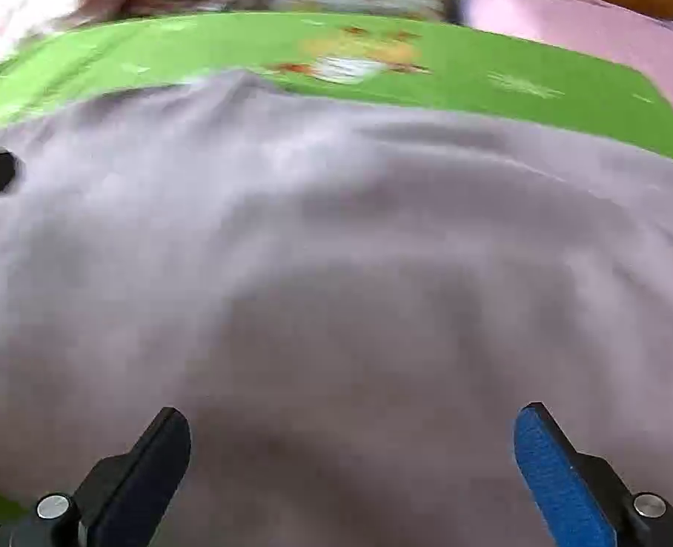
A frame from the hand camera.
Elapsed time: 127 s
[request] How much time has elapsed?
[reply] 127 seconds
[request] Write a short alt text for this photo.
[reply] A gripper's two fingers reach over a wrinkled greyish-purple cloth laid on a green surface with a cartoon print.
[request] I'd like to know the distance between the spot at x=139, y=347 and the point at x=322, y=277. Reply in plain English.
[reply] Best guess: 88 mm.
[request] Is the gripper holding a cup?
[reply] No, it isn't.
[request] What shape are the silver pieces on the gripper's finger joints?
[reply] Round, like small discs.
